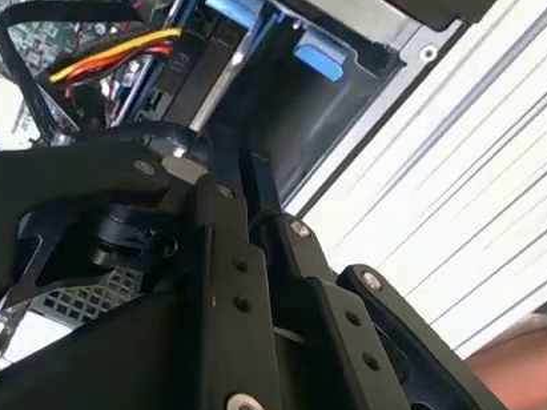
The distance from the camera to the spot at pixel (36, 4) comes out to 28.5 cm.
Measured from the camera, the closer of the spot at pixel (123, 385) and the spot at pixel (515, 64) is the spot at pixel (123, 385).
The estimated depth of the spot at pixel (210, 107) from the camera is 18.6 cm.
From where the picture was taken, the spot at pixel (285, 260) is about 11.7 cm away.
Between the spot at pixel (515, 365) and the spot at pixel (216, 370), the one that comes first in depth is the spot at pixel (216, 370).
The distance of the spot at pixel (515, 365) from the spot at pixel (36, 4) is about 54.3 cm.
